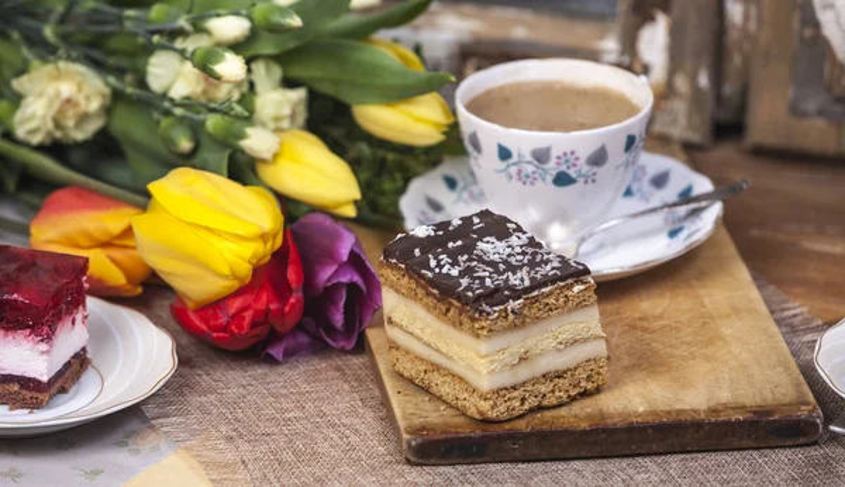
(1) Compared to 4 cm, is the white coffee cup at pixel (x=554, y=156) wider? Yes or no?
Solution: yes
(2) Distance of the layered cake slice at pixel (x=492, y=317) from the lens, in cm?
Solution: 70.7 cm
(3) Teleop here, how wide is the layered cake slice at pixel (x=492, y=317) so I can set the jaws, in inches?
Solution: 2.8 in
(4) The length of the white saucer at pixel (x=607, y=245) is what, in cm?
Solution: 15.0 cm
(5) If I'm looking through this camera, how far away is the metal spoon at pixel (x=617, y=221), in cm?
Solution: 84.6 cm
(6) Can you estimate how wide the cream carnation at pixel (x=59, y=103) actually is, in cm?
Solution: 4.6 cm
